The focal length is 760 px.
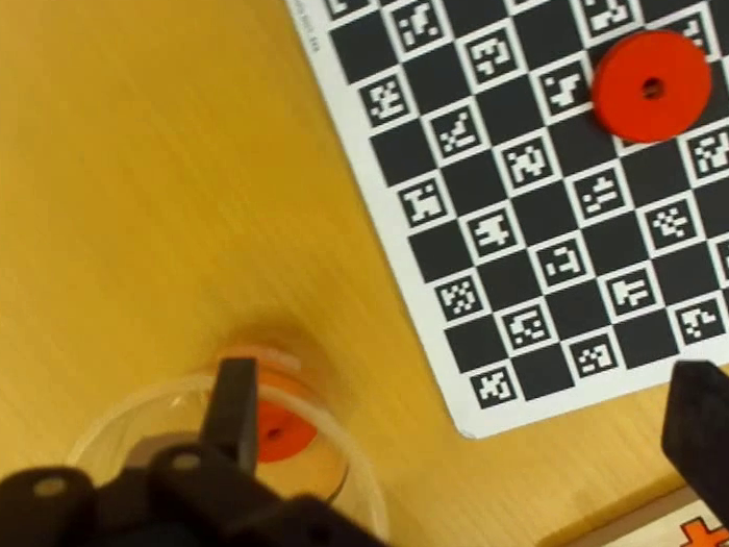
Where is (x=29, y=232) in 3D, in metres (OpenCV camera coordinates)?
(-0.134, -0.016, 0.299)

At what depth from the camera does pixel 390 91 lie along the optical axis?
0.904ft

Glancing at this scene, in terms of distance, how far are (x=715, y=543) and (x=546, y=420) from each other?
0.084m

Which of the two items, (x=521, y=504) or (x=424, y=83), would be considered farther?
(x=521, y=504)

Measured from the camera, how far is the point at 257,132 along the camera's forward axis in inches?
11.32

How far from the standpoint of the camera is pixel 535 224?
0.939 feet

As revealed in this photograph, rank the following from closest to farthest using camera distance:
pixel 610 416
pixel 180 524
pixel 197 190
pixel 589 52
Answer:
pixel 180 524, pixel 589 52, pixel 197 190, pixel 610 416

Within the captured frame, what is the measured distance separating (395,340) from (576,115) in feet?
0.358

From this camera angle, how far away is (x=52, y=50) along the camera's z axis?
28.0 centimetres

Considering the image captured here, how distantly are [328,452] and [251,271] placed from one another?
85mm

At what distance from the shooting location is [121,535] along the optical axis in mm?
108

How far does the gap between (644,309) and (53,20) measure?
24.5 cm

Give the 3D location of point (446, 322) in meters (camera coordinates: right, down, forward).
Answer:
(0.031, 0.019, 0.300)

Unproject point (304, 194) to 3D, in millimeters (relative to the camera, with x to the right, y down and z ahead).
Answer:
(-23, -30, 294)

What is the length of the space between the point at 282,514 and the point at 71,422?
10.10 inches

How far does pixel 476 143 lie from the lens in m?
0.279

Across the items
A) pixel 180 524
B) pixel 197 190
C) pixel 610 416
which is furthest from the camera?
pixel 610 416

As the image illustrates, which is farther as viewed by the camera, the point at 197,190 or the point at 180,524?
the point at 197,190

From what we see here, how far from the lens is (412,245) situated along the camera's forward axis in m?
0.292

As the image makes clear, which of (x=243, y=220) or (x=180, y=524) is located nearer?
(x=180, y=524)

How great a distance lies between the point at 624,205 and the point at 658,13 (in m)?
0.066

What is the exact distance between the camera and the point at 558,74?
0.270 m

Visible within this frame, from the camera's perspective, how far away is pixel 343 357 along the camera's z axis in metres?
0.312
